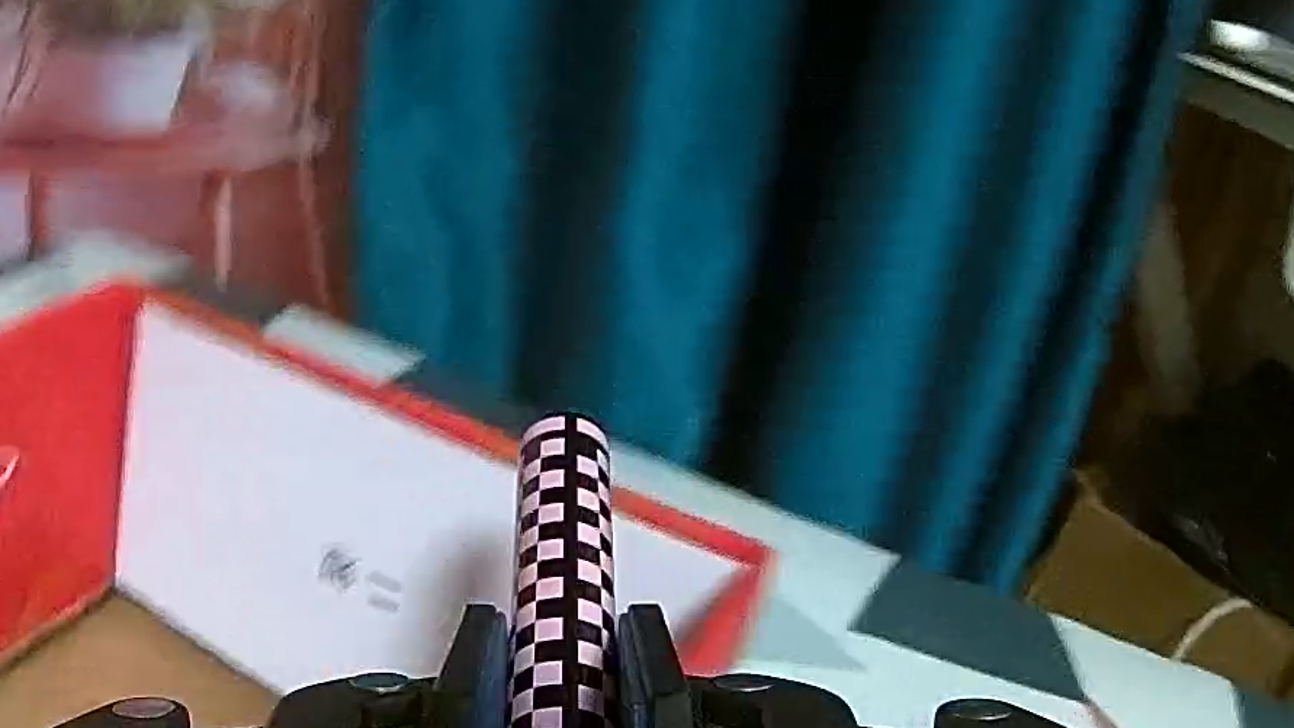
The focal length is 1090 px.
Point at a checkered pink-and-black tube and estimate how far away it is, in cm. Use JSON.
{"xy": [558, 698], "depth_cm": 11.5}
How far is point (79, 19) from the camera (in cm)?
92.8
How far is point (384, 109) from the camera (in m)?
0.540
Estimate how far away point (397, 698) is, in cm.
9.6
